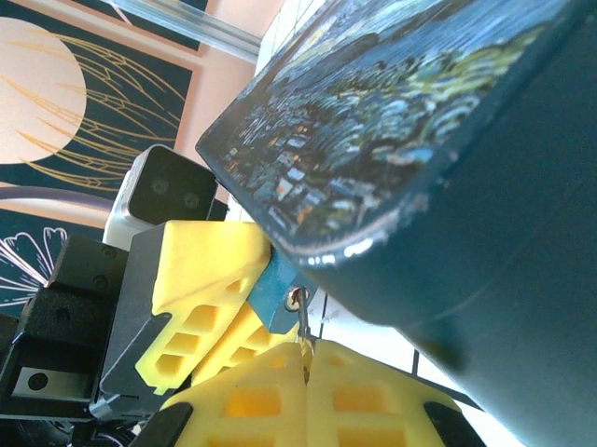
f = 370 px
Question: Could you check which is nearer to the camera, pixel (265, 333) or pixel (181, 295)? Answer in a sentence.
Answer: It looks like pixel (181, 295) is nearer.

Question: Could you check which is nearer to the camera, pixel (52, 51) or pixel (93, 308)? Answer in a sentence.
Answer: It looks like pixel (93, 308) is nearer.

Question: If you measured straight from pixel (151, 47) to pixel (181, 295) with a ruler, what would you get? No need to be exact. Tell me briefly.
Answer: About 75 centimetres.

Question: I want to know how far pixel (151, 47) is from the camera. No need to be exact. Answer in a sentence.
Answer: The camera is 71 centimetres from pixel (151, 47).

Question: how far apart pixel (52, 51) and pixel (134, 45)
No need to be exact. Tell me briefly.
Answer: Somewhere around 14 centimetres.

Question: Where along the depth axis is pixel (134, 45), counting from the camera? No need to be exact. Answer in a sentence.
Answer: It's 70 centimetres away.

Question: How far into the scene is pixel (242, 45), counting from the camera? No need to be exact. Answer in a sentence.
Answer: I'd estimate 77 centimetres.

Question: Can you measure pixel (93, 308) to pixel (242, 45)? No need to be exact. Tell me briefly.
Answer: 75 centimetres

